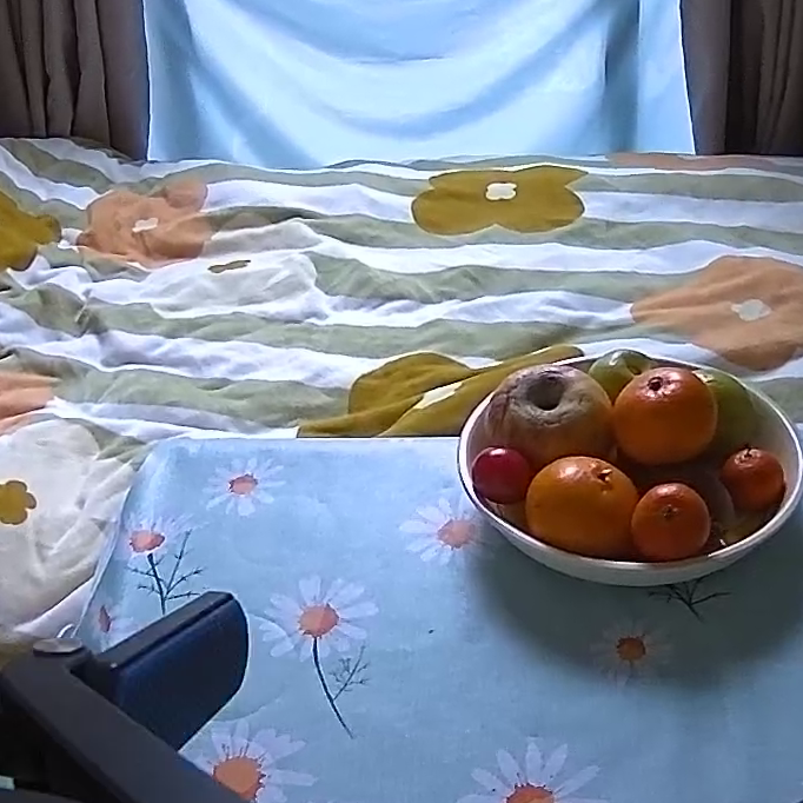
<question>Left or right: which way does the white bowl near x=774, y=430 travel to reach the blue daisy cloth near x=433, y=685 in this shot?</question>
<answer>left</answer>
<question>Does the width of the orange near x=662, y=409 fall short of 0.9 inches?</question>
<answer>Nope</answer>
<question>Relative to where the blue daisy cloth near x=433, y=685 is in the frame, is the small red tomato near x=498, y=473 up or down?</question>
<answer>up</answer>
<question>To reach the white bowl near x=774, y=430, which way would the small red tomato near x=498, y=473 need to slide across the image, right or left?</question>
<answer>right</answer>
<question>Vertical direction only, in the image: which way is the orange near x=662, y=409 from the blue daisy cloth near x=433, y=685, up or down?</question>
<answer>up</answer>
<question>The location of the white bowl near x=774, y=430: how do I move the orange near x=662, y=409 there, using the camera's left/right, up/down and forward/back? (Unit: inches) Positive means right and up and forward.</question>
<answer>3.1, -0.5, 2.2</answer>
